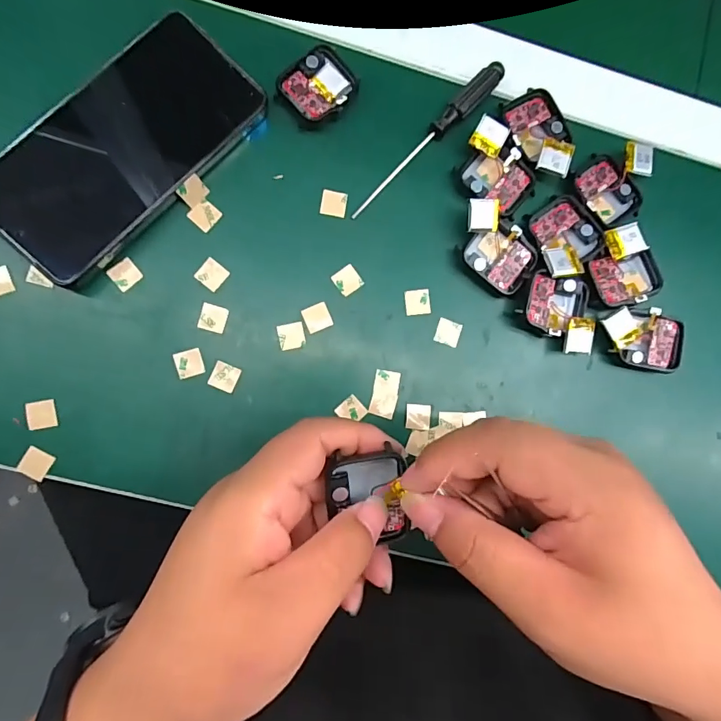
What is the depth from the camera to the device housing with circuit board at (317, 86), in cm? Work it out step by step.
Edges: (289, 108), (345, 63)
Real size across the view ≈ 4.4 cm
Apparent size = √((345 − 289)² + (108 − 63)²) = 72 px
Focal length ≈ 460 px
Depth = focal length × real size / apparent size = 460 × 4.4 / 72 = 28.1 cm
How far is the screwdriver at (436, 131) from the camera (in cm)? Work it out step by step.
Edges: (351, 216), (503, 64)
Real size across the view ≈ 13.4 cm
Apparent size = √((503 − 351)² + (216 − 64)²) = 215 px
Depth = focal length × real size / apparent size = 460 × 13.4 / 215 = 28.7 cm
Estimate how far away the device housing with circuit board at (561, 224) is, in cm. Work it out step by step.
Edges: (545, 205), (587, 261)
Real size across the view ≈ 4.4 cm
Apparent size = √((587 − 545)² + (261 − 205)²) = 70 px
Depth = focal length × real size / apparent size = 460 × 4.4 / 70 = 28.9 cm
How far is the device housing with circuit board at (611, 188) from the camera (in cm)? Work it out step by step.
Edges: (586, 164), (631, 221)
Real size across the view ≈ 4.6 cm
Apparent size = √((631 − 586)² + (221 − 164)²) = 73 px
Depth = focal length × real size / apparent size = 460 × 4.6 / 73 = 29.0 cm
